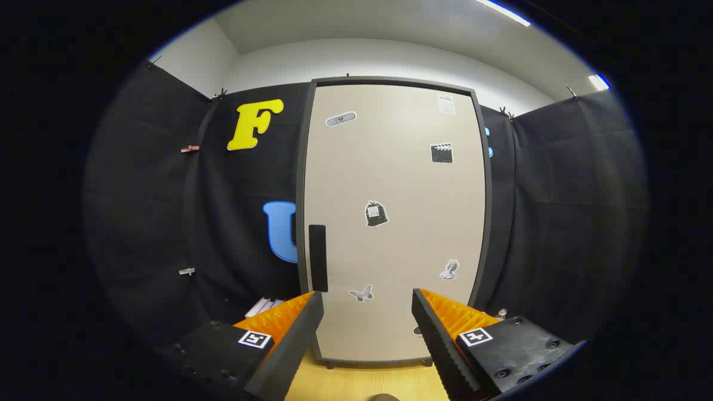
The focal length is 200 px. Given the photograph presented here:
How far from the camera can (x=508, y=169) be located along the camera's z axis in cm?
83.5

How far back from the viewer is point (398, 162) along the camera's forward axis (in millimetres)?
339

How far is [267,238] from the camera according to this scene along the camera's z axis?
0.807 metres

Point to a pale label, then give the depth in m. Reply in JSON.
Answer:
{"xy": [446, 104], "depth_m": 0.329}

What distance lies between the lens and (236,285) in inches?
30.15

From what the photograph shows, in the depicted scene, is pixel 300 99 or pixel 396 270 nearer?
pixel 396 270

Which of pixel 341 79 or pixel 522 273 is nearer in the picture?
pixel 341 79

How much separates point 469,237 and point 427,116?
0.280m

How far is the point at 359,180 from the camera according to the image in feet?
1.133

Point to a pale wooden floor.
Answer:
[351, 387]

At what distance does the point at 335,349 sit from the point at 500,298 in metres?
1.024

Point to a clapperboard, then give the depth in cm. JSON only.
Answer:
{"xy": [441, 153], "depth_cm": 33.1}

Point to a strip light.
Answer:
[488,4]

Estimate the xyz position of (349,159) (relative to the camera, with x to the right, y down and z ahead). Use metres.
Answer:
(-0.014, -0.086, 0.348)

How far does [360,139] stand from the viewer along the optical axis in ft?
1.135

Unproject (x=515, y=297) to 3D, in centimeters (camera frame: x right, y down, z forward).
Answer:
(88.2, 61.1, 67.9)

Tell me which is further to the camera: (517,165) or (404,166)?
(517,165)

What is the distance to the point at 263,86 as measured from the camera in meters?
0.814

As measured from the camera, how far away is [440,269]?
0.328 metres

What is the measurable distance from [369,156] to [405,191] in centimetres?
9.6

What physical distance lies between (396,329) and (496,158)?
1.038 meters

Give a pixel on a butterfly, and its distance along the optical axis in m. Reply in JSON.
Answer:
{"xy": [362, 295], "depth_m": 0.342}
